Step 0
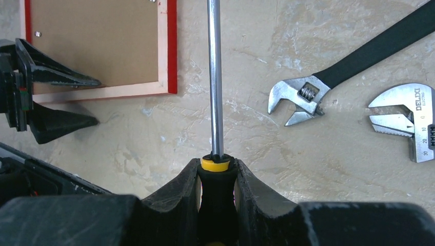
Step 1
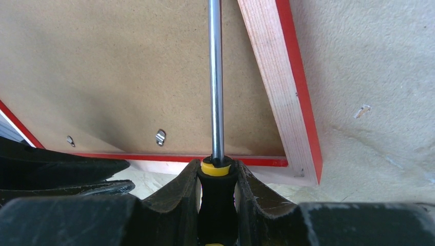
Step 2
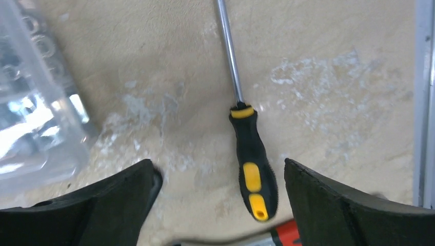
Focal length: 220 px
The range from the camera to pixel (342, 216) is 7.9 cm.
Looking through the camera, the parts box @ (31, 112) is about 12.3 cm away.
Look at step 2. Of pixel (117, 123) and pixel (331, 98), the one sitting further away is pixel (331, 98).
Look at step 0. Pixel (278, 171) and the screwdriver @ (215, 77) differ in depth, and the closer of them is the screwdriver @ (215, 77).
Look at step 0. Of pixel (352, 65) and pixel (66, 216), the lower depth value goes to pixel (66, 216).
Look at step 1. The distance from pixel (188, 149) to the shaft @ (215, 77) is 8.7 cm.
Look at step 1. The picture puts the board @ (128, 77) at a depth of 16.4 cm.
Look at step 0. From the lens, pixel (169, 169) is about 30.8 cm away.
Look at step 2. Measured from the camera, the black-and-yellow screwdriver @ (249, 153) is 16.6 cm away.
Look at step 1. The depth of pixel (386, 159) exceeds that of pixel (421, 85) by 2.7 cm.
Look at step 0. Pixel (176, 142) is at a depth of 30.2 cm.
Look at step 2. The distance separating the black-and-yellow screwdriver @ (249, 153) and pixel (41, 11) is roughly 15.8 cm.
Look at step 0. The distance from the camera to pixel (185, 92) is 29.4 cm.
